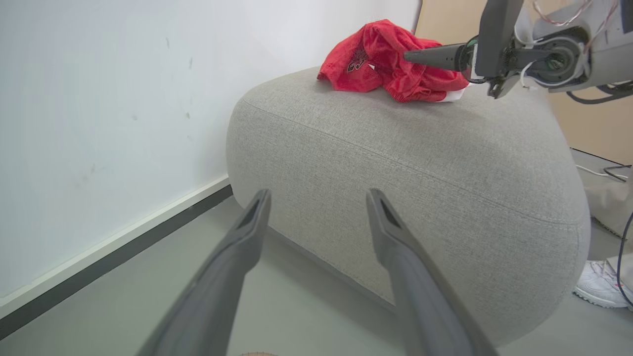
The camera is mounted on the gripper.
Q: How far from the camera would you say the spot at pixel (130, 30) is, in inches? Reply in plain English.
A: The camera is separated from the spot at pixel (130, 30) by 13.7 in.
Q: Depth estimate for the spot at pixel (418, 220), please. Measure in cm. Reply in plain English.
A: The spot at pixel (418, 220) has a depth from the camera of 28.6 cm.
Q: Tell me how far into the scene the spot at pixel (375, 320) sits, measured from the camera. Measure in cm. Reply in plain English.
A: The estimated depth of the spot at pixel (375, 320) from the camera is 45.2 cm.
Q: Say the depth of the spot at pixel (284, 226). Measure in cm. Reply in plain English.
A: Seen from the camera, the spot at pixel (284, 226) lies at a depth of 43.2 cm.
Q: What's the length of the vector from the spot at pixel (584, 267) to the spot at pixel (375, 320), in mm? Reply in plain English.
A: In the real scene, the spot at pixel (584, 267) and the spot at pixel (375, 320) are separated by 321 mm, point to point.
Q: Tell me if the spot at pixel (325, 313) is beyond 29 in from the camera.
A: no
